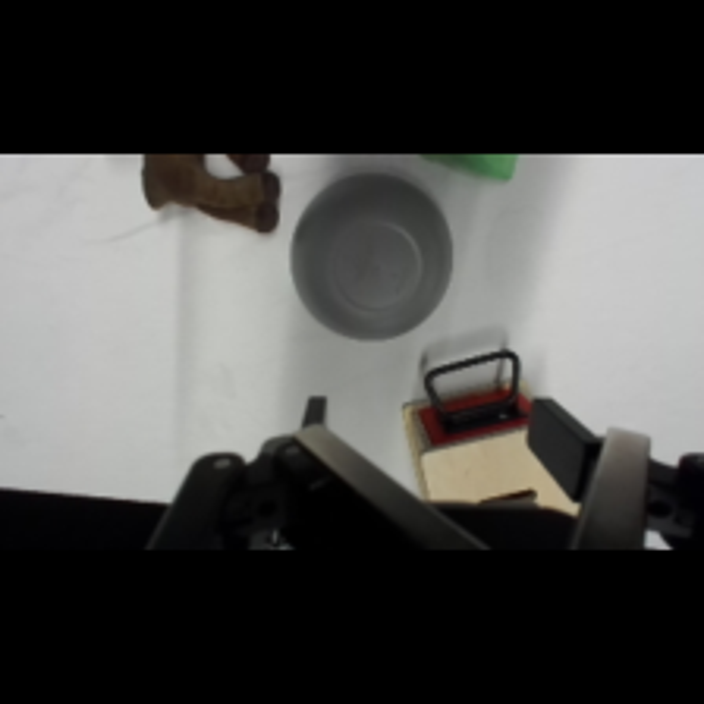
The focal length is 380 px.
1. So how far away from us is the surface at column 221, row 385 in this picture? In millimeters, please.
445 mm
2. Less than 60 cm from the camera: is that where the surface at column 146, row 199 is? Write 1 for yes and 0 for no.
1
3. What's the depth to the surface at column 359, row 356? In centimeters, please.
44.0 cm
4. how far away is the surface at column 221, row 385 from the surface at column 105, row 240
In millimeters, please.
192 mm
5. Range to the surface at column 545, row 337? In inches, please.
17.4 in
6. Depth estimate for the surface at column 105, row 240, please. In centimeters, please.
39.2 cm
